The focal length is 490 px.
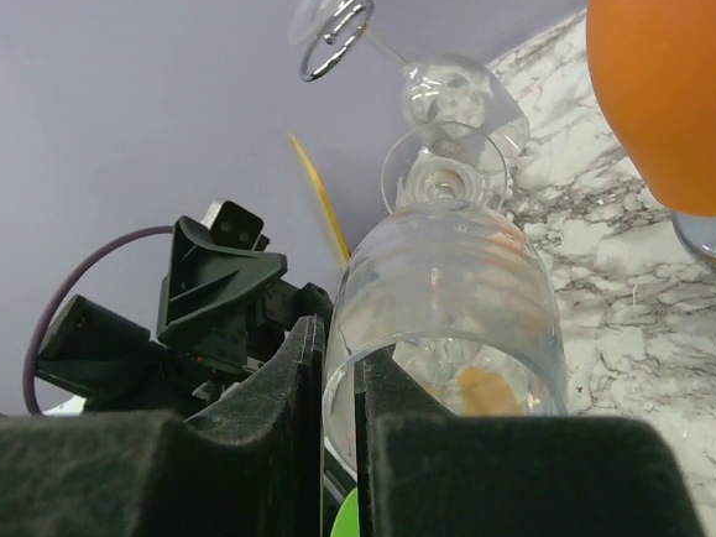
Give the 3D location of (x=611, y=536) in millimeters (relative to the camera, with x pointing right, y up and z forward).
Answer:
(15, -16, 29)

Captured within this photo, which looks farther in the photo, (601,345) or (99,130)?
(99,130)

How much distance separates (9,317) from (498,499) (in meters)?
0.871

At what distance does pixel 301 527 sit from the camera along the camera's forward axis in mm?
81

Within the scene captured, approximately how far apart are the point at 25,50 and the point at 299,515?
876mm

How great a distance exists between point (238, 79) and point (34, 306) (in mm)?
492

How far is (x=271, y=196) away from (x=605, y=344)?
621mm

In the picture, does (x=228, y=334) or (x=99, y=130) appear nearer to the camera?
(x=228, y=334)

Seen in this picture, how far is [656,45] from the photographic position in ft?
0.523

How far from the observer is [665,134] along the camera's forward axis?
0.174 m

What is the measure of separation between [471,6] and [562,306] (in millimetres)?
539

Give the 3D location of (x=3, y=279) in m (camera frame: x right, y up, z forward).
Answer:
(-0.527, -0.016, 0.713)

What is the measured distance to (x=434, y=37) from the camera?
0.873 metres

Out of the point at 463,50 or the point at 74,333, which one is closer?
the point at 74,333

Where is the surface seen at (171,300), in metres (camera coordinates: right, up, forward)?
(-0.109, -0.018, 0.282)

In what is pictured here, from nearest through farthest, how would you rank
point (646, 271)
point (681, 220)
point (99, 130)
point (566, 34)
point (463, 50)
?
1. point (681, 220)
2. point (646, 271)
3. point (566, 34)
4. point (99, 130)
5. point (463, 50)

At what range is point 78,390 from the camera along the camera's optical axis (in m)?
0.328

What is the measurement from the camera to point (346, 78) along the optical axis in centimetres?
92.6

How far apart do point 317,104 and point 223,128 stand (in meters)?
0.182

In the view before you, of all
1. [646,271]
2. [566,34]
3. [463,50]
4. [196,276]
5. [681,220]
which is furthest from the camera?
[463,50]

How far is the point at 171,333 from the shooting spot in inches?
10.60

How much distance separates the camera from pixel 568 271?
48.8 cm

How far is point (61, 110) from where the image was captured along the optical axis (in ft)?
2.409
